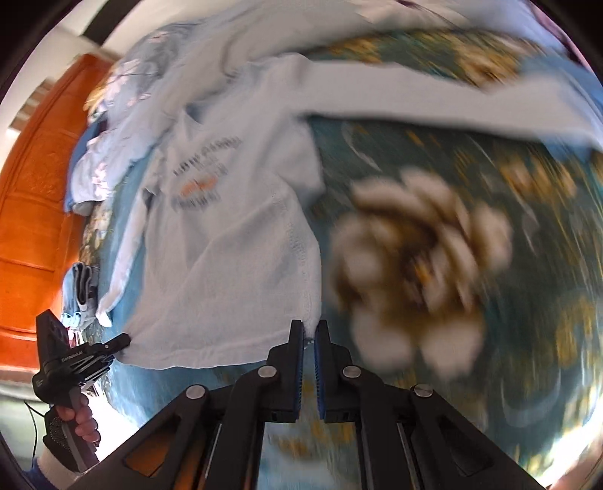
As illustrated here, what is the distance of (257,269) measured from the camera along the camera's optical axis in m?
0.21

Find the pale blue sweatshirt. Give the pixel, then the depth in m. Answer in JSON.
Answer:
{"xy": [225, 241], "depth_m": 0.232}

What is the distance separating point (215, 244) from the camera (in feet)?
0.77

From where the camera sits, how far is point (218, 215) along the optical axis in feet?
0.86

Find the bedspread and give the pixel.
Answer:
(508, 264)

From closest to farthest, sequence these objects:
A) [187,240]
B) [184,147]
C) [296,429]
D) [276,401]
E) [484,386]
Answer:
[276,401] → [484,386] → [296,429] → [187,240] → [184,147]

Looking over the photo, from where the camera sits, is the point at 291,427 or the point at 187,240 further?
the point at 187,240

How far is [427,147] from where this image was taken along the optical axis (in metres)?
0.18

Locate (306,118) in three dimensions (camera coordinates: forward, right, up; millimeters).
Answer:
(240, 4, 170)

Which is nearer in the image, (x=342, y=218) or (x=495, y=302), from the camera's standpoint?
(x=495, y=302)

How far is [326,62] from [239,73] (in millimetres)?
172

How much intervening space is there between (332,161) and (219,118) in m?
0.26

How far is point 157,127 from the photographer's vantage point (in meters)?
0.41

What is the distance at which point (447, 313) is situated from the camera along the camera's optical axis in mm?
147

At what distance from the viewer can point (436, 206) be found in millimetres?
166

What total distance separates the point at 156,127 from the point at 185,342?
0.51 meters

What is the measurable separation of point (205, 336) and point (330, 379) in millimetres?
170

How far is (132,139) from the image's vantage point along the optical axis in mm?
449

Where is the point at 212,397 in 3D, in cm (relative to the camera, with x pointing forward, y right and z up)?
(7.0, -3.3, -5.0)
